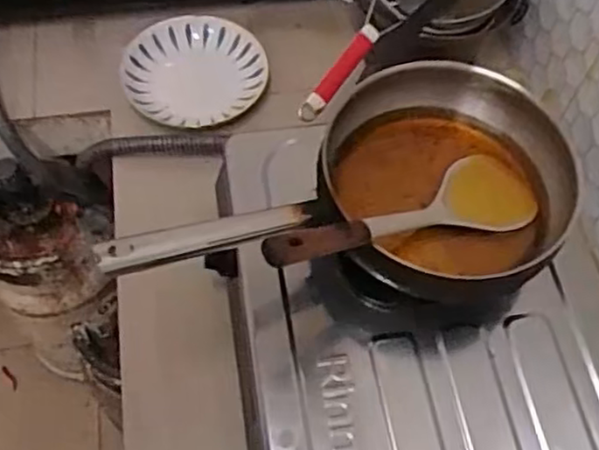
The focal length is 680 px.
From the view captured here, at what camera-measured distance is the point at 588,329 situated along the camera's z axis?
33.88 inches

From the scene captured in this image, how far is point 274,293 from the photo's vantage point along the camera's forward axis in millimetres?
810

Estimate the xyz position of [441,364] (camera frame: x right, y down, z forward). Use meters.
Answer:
(0.141, 0.139, 0.673)

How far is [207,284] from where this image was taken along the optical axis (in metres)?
0.845

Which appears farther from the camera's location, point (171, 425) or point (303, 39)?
point (303, 39)

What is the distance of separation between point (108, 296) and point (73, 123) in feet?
1.075

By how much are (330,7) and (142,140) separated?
0.357 meters

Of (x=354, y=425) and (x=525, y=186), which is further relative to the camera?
(x=525, y=186)

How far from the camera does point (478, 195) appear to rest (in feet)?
2.328

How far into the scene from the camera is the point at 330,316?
0.796m

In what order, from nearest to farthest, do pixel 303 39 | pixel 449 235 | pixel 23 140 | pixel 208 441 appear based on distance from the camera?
pixel 449 235 < pixel 208 441 < pixel 23 140 < pixel 303 39

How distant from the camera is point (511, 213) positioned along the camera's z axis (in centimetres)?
70.2

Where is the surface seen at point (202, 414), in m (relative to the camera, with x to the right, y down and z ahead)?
(-0.119, 0.232, 0.829)

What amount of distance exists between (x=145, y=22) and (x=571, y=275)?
2.381 ft

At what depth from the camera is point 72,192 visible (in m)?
1.107

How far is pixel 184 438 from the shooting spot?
0.819 meters

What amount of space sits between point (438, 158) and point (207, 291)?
0.328 m

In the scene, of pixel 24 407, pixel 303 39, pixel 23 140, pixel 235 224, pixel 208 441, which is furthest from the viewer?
pixel 24 407

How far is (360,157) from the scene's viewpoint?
0.713m

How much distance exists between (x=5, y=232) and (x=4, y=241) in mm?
19

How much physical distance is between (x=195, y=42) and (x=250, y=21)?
118mm

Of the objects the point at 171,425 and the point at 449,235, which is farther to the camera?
the point at 171,425

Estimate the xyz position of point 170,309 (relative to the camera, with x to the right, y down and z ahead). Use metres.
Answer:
(-0.161, 0.106, 0.846)
